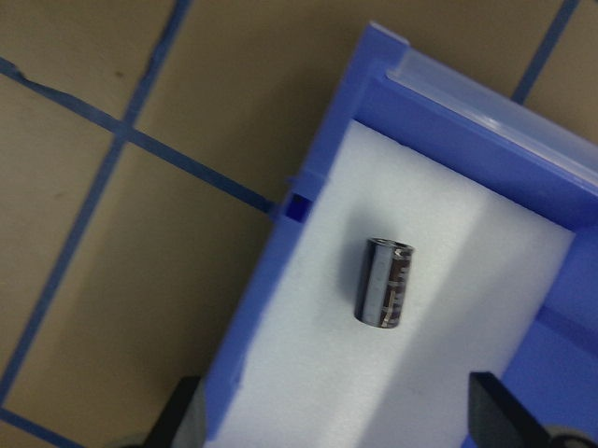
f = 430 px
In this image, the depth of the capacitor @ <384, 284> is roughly 11.4 in.
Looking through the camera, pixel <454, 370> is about 12.7 in away.
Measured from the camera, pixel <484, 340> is 12.6 in away.
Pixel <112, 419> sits 13.0 in from the camera.
